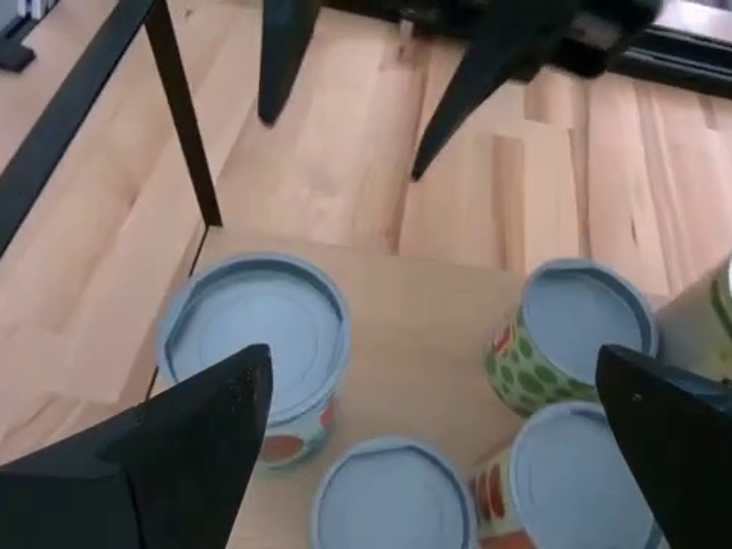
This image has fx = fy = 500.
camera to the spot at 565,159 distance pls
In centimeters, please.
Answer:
42 centimeters, roughly.
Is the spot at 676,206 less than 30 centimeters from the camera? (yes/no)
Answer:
No.
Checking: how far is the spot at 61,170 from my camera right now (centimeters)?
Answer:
The camera is 36 centimeters from the spot at 61,170.
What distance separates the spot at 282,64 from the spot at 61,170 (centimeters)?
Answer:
approx 26 centimeters
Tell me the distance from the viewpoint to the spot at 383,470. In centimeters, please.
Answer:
21 centimeters, roughly.
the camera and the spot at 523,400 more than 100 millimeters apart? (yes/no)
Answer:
Yes.
